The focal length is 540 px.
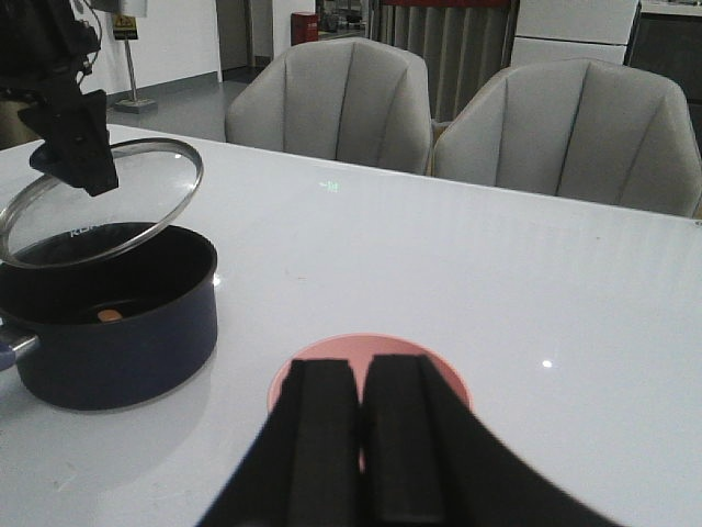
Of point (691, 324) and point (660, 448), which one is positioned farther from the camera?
point (691, 324)

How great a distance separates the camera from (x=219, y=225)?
723 millimetres

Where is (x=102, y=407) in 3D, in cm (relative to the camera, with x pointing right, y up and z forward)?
(-18.7, -11.9, 41.4)

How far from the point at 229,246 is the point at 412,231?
0.791 ft

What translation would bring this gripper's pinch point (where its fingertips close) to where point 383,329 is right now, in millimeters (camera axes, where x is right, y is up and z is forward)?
(31, -44, 405)

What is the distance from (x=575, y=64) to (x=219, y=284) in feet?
2.925

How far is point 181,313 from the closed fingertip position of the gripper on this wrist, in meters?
0.324

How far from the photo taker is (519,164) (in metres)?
1.113

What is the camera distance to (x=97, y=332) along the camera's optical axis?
375 millimetres

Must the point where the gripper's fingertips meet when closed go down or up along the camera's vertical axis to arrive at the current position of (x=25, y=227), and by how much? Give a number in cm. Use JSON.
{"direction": "up", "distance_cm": 5.0}

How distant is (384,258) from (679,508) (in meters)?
0.378

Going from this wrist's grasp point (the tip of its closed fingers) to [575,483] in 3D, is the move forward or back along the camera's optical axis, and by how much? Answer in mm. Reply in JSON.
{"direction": "forward", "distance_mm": 255}

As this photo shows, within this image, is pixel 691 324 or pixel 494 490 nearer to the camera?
pixel 494 490

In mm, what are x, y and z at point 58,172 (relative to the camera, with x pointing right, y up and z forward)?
(-209, 56, 394)

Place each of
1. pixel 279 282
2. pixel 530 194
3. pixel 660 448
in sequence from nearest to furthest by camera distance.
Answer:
pixel 660 448 < pixel 279 282 < pixel 530 194

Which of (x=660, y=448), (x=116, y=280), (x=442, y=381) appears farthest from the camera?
(x=116, y=280)

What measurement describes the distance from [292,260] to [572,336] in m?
0.314

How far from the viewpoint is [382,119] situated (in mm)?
1189

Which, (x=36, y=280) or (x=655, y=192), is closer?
(x=36, y=280)

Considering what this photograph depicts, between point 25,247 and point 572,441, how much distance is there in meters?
0.437

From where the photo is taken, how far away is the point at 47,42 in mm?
337

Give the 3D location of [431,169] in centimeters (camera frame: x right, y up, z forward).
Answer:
(17.2, 16.7, 110.9)

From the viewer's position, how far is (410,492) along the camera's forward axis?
0.073 meters

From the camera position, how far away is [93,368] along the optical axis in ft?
1.278

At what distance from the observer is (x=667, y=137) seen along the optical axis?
956 mm

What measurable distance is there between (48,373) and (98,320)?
0.121 metres

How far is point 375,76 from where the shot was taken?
47.25 inches
